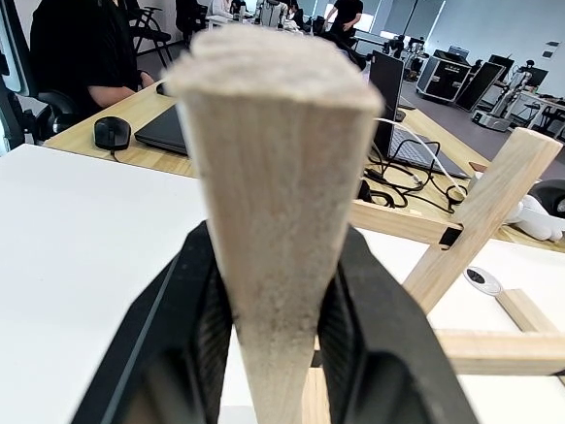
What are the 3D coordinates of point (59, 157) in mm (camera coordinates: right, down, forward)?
(-347, -84, 452)

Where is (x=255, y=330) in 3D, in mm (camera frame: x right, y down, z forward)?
(-7, 29, 73)

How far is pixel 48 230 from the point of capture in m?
0.333

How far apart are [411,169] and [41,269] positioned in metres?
0.808

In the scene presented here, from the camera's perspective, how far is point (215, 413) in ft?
0.218

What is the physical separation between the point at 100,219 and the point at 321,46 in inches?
15.39

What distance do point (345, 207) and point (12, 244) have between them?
1.282 feet

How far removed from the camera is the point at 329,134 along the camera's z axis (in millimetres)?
48

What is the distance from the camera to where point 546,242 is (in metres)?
0.631

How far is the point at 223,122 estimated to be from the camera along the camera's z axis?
0.046 metres

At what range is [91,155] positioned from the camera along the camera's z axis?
0.490 m

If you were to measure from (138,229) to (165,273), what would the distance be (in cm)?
34.4

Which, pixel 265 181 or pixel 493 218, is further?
pixel 493 218

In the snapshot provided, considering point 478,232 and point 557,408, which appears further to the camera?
point 557,408

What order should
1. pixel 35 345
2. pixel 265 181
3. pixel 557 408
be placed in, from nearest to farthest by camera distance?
pixel 265 181, pixel 35 345, pixel 557 408

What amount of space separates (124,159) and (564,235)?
92.1 centimetres

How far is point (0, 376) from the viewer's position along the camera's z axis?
211 mm

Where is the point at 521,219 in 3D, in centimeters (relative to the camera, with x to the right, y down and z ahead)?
(49.2, 1.6, 61.9)

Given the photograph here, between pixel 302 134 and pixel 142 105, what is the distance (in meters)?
0.833

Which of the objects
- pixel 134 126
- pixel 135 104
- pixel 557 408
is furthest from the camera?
pixel 135 104

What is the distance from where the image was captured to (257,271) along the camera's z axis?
6.1 centimetres

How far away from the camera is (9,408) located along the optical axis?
198 mm

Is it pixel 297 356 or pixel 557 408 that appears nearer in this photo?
pixel 297 356
